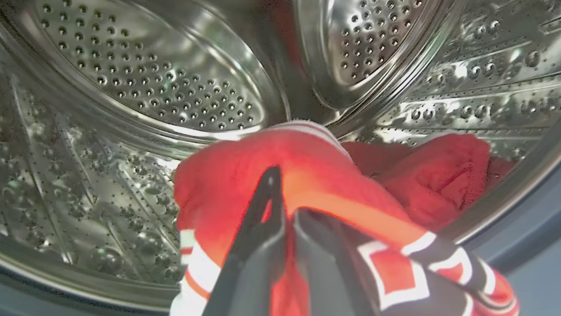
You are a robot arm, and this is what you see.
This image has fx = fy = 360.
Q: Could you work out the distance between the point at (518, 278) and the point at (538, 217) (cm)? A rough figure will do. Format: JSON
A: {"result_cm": 4}
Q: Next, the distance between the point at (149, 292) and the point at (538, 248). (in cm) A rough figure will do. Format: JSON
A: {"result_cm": 22}
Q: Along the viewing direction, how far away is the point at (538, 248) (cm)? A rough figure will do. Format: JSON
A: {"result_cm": 19}
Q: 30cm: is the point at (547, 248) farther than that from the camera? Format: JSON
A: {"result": false}
